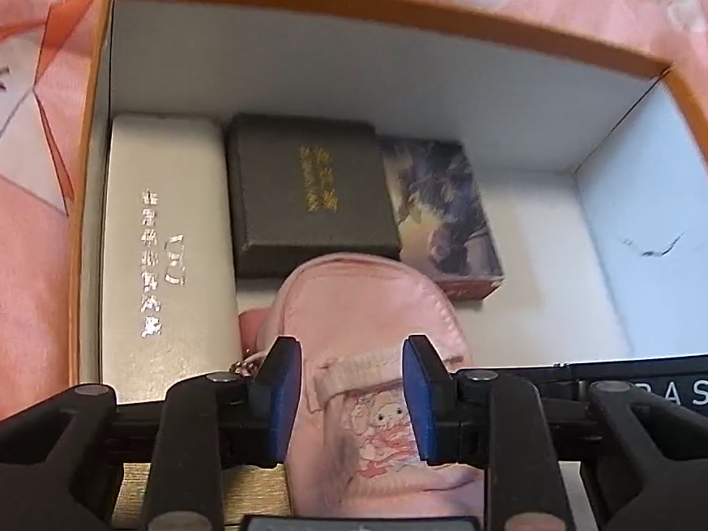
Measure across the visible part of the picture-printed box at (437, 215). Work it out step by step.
Physical size ~ 9.1 cm
Endpoints: (415, 139), (462, 302)
Size in pixels = sqrt((462 - 415)**2 + (302 - 139)**2) = 170 px
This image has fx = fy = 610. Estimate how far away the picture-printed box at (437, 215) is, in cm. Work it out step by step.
Depth = focal length * physical size / size in pixels = 610 * 9.1 / 170 = 32.7 cm
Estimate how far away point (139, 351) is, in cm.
21.3
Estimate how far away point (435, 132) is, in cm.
32.9
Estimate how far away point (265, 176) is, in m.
0.273
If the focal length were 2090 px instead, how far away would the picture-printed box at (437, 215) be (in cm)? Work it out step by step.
Depth = focal length * physical size / size in pixels = 2090 * 9.1 / 170 = 111.9 cm
